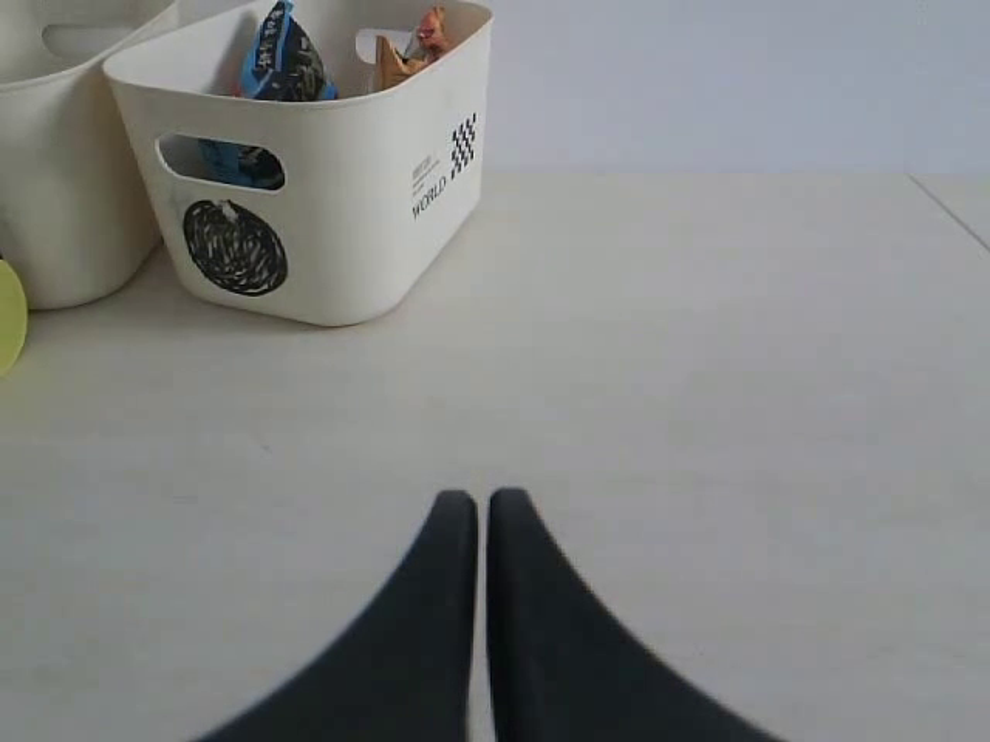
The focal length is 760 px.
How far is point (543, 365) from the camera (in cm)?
43.9
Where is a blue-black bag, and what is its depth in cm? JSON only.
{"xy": [282, 56], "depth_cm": 50.0}
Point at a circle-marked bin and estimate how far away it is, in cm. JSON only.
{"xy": [355, 186], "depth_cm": 40.8}
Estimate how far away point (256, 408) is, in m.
0.408
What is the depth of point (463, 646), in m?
0.077
